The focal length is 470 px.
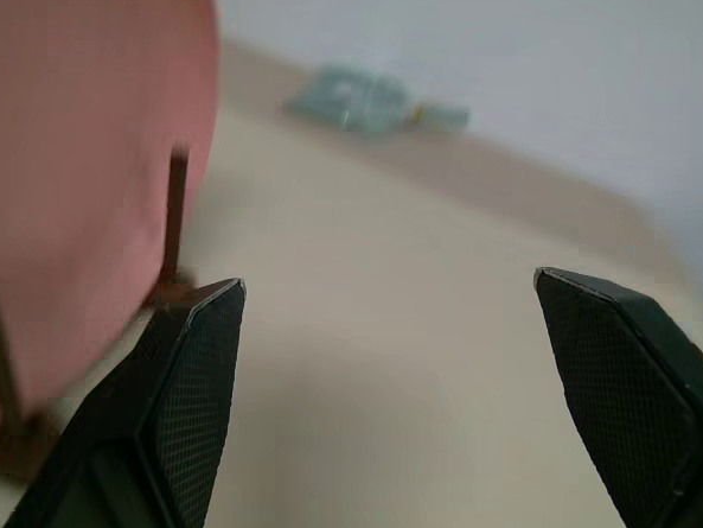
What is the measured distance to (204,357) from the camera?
0.07 m

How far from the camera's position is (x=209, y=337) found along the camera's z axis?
0.08 metres

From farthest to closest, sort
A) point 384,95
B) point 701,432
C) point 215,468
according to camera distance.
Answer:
point 384,95 > point 215,468 > point 701,432

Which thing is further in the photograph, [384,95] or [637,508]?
[384,95]

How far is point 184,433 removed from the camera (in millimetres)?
66

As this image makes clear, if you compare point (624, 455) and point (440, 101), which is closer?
point (624, 455)

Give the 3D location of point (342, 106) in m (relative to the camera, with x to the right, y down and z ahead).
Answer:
(-0.011, -0.182, 0.542)

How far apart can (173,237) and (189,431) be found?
17.0 centimetres

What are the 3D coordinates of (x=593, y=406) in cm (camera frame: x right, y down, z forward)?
(4.1, 2.4, 7.9)

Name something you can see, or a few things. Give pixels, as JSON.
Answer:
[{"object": "pink plate", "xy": [80, 182]}]

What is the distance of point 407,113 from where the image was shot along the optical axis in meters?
0.59

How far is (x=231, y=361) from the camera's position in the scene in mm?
93

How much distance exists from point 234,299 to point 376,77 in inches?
22.08

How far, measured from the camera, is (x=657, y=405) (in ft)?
0.21

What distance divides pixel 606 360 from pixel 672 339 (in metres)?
0.01

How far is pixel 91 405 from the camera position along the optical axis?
5.9 centimetres

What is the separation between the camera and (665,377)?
2.46 inches
